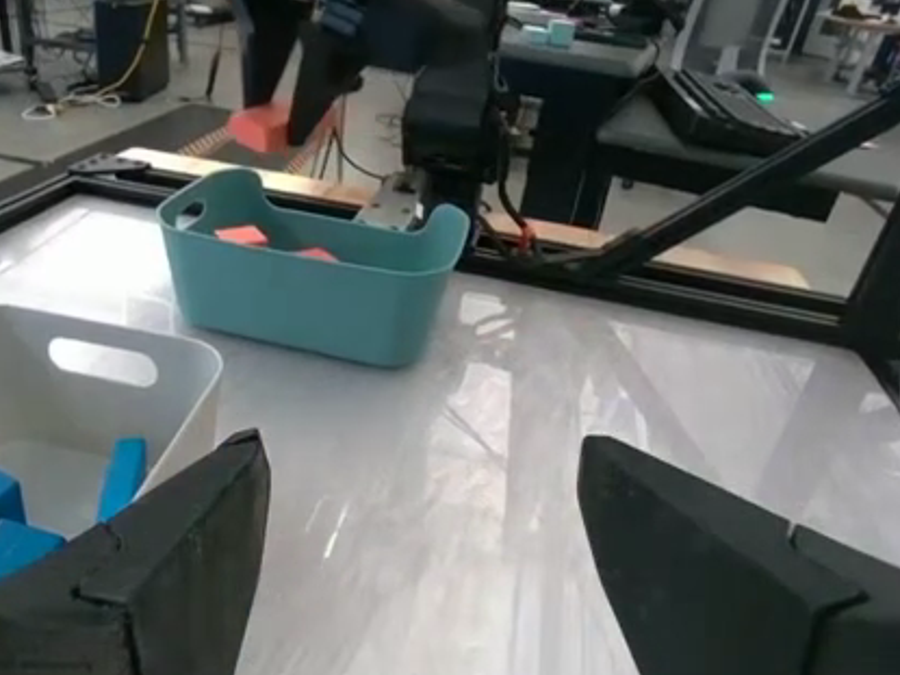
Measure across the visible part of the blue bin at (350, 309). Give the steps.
Physical size ≈ 19.0 cm
Edge pixels: (166, 242), (444, 291)
Size in pixels = sqrt((444 - 166)^2 + (291 - 242)^2) = 282 px
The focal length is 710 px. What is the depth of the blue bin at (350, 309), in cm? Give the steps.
Depth = focal length * physical size / size in pixels = 710 * 19.0 / 282 = 47.8 cm
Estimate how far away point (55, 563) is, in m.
0.065
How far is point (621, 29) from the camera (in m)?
1.160
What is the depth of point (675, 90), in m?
1.019
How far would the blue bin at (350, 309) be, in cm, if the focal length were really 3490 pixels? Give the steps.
Depth = focal length * physical size / size in pixels = 3490 * 19.0 / 282 = 235.1 cm
